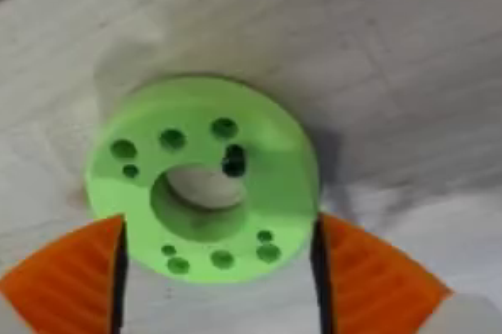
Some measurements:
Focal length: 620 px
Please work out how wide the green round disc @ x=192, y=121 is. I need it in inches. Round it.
Roughly 3 in.
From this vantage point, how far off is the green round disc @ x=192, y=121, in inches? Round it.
I'd estimate 8 in.
